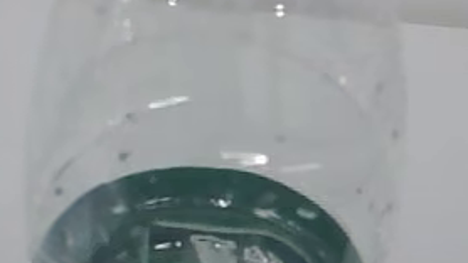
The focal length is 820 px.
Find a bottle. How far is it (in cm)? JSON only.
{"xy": [218, 118], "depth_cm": 32.8}
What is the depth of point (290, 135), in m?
0.32
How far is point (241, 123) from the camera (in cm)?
32.6
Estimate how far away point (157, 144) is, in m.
0.31
